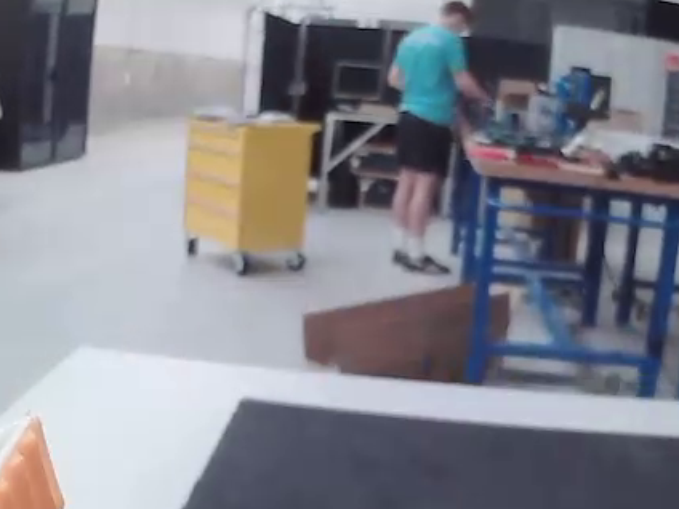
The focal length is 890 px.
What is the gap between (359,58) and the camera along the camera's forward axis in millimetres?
8874

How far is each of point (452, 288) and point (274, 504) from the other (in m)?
2.883

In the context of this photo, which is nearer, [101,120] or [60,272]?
[60,272]

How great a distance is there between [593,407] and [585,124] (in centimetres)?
342.1

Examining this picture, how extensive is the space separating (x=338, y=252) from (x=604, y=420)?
5.414 metres

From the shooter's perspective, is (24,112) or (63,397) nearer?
(63,397)

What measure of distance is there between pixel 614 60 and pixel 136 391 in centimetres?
677.7

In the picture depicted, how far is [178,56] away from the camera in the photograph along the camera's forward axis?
33.578 ft

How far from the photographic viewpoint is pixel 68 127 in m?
9.075

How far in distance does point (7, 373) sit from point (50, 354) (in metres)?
0.330

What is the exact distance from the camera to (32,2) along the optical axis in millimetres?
7814

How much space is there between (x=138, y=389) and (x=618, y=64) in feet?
22.167

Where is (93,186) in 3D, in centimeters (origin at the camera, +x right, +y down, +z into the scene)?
(-247.6, -69.8, 853.9)

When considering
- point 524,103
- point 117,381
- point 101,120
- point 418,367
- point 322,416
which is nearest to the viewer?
point 322,416

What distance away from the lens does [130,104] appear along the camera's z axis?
10198 millimetres

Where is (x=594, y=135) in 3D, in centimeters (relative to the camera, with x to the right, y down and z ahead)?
(109.9, -52.5, 368.0)

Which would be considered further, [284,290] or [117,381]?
[284,290]

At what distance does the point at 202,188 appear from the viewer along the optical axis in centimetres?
574.6

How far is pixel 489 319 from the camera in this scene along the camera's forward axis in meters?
3.548

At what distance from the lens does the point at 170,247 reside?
602.6 cm

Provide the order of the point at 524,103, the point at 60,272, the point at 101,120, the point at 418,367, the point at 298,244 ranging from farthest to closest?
1. the point at 101,120
2. the point at 524,103
3. the point at 298,244
4. the point at 60,272
5. the point at 418,367

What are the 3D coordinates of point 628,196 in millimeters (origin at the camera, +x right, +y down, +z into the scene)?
(1092, -230, 3214)

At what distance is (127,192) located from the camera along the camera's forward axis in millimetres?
8317
